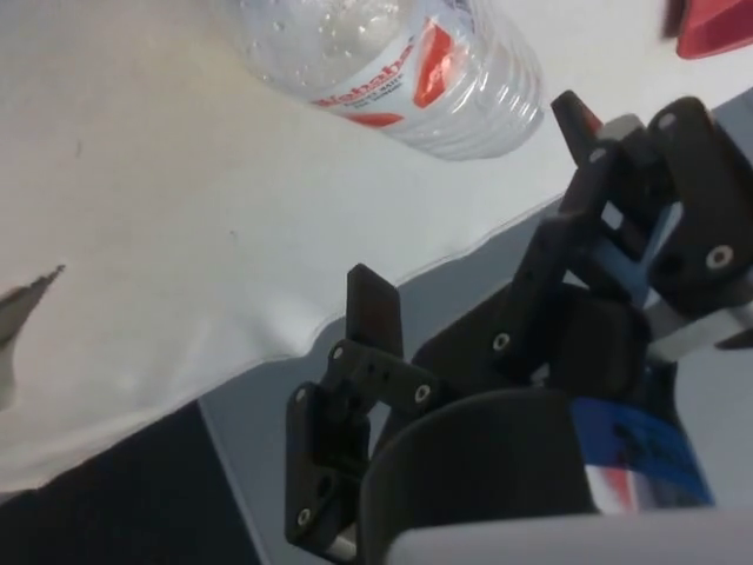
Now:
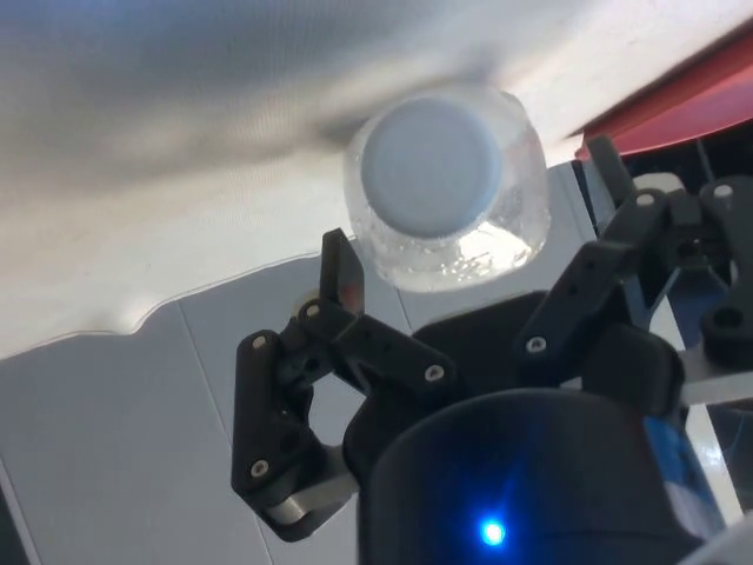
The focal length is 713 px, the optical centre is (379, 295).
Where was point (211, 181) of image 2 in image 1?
[149, 61]
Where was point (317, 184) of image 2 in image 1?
hidden
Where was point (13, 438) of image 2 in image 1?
[263, 499]
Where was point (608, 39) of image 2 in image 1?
out of view
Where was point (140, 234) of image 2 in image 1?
[155, 161]
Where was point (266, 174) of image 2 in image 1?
[214, 57]
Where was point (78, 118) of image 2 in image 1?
out of view
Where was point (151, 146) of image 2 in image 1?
out of view
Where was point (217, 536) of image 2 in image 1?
out of view
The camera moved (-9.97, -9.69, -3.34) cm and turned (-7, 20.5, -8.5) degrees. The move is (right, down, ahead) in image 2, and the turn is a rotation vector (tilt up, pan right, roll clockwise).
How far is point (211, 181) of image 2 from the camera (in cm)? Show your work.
Same point in image 1: (149, 61)
Lens distortion: small
Corrected for the turn = (149, 61) rotated by (7, -20.5, 8.5) degrees = (-152, -166)
Shift in x = -152 − 211 = -363 px
Pixels from centre = -152 − 379 = -531 px
Depth = (focal length × move right − pixels from centre × move ahead) ÷ shift = (713 × (-9.97) − (-531) × (-3.34)) ÷ (-363) = (-7108.61 − 1773.54) ÷ (-363) = -8882.15 ÷ (-363) = 24.5 cm
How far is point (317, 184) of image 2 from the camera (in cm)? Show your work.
Same point in image 1: hidden, so can't triangulate
Depth ≈ 33.1 cm
